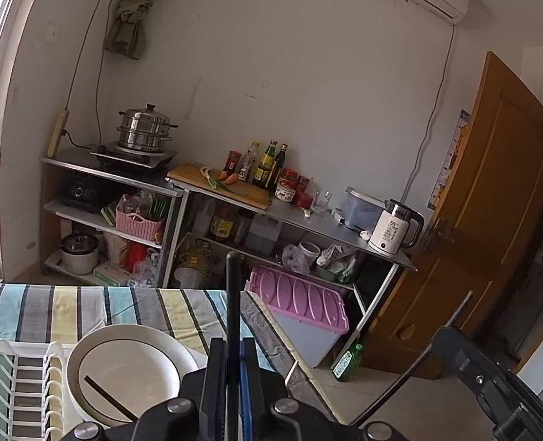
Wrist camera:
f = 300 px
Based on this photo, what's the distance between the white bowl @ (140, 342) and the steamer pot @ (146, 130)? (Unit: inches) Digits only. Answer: 46.2
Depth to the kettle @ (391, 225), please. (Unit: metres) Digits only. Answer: 1.270
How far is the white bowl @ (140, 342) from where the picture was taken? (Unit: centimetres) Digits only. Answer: 31.6
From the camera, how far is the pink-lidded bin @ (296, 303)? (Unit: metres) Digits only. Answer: 1.417
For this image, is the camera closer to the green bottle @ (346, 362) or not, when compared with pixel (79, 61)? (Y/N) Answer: N
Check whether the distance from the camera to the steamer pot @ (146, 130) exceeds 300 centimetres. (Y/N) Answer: N
